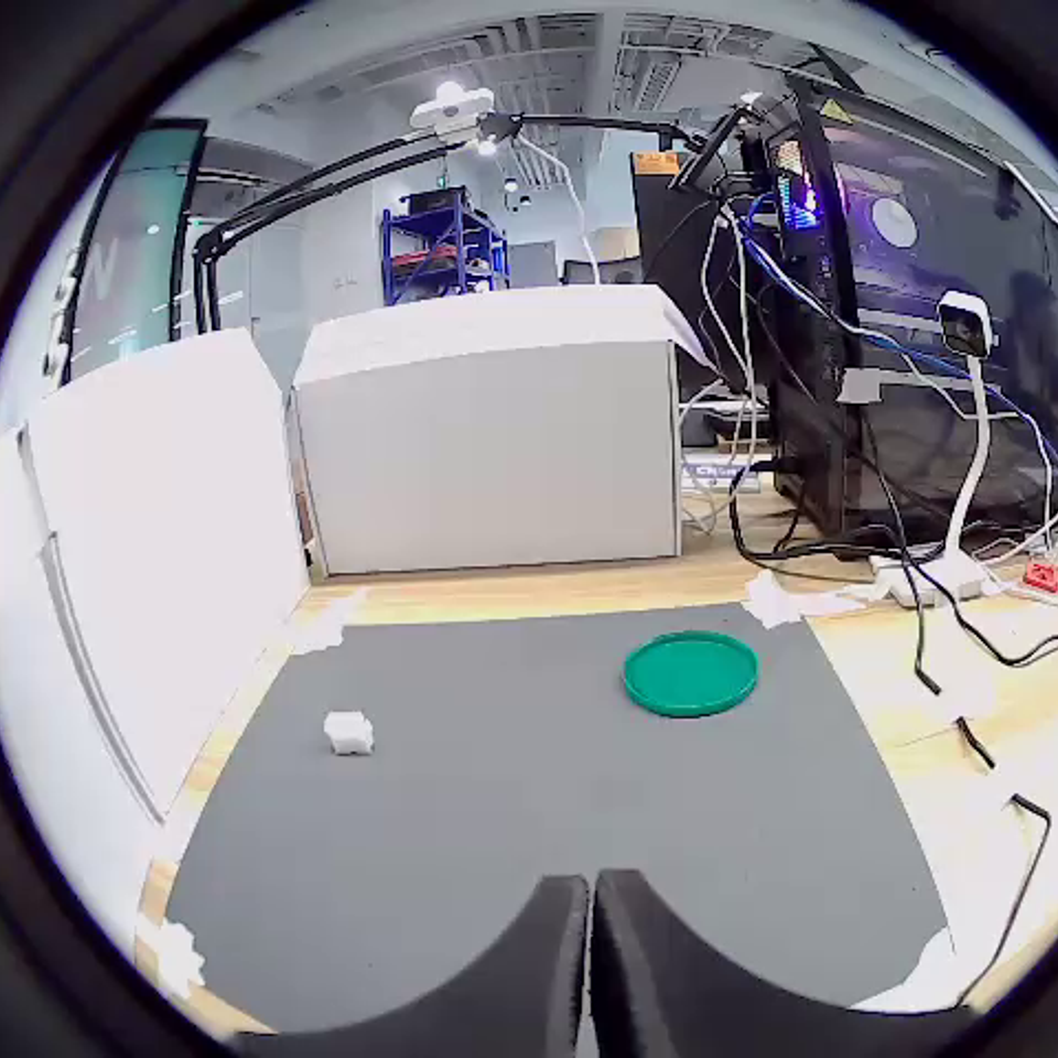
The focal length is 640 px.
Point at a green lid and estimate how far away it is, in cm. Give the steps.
Position in the image: (688, 673)
Endpoints: (624, 673), (757, 673)
Size in the image = 757 - 624 = 133 px
Physical size ≈ 8.4 cm
Distance from the camera = focal length · physical size / size in the image = 640 · 8.4 / 133 = 40.4 cm
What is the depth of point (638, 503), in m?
0.538
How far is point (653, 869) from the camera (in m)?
0.241
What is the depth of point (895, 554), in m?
0.495
